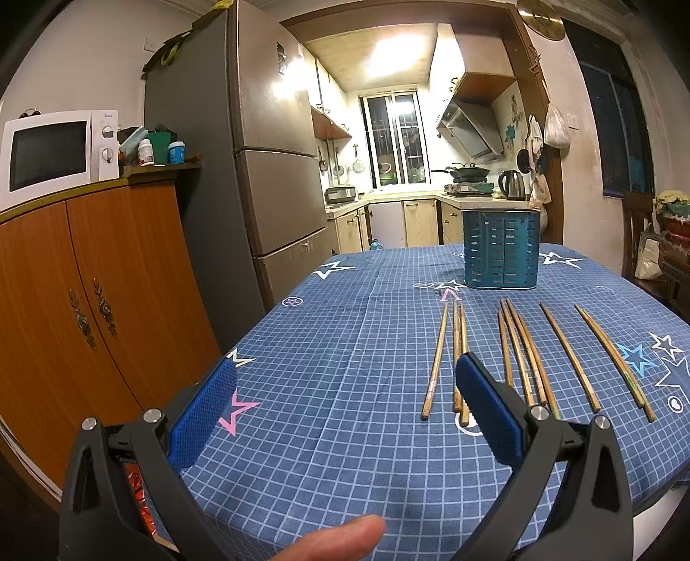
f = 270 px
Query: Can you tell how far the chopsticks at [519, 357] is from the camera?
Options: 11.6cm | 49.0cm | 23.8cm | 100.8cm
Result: 23.8cm
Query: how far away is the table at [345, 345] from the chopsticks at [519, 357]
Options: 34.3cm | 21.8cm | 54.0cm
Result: 21.8cm
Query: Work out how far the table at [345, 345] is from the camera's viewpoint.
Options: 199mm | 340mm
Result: 340mm
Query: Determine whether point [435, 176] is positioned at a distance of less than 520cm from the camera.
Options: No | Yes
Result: Yes
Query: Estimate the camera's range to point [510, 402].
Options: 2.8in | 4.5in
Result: 2.8in
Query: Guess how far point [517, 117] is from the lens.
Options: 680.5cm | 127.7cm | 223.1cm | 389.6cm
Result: 127.7cm
